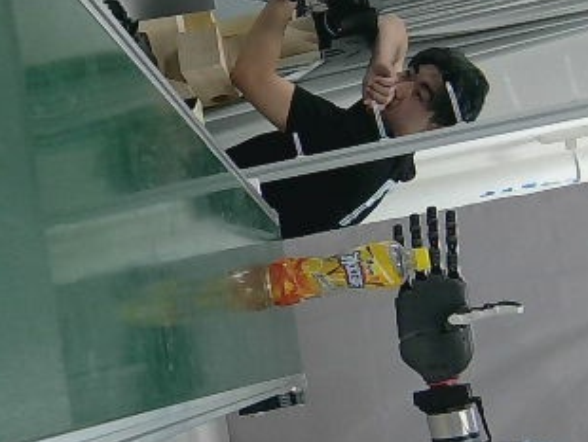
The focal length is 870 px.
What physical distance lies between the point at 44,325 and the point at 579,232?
1467 millimetres

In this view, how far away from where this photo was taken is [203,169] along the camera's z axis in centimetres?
87.4

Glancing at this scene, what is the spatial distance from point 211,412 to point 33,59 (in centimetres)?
37.1

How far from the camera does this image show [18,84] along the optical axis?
0.386 metres

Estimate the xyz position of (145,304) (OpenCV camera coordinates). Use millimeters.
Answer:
(-93, 52, 542)

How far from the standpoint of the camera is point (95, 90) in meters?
0.519

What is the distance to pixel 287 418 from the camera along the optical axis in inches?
66.98

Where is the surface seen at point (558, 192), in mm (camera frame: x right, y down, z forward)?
(486, -52, 1706)

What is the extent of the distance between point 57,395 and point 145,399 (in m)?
0.142

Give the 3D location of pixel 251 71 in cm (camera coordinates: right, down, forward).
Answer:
(-9.9, -34.2, 201.1)

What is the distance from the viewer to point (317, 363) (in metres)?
1.704

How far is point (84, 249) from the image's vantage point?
1.438 ft

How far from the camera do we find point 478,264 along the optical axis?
1.720m

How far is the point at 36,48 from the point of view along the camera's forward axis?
0.420 metres

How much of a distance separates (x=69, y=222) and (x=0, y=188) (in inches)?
3.12

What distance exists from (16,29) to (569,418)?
1480 millimetres

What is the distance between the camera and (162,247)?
62.2cm

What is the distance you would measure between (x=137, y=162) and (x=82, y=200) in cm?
14.7
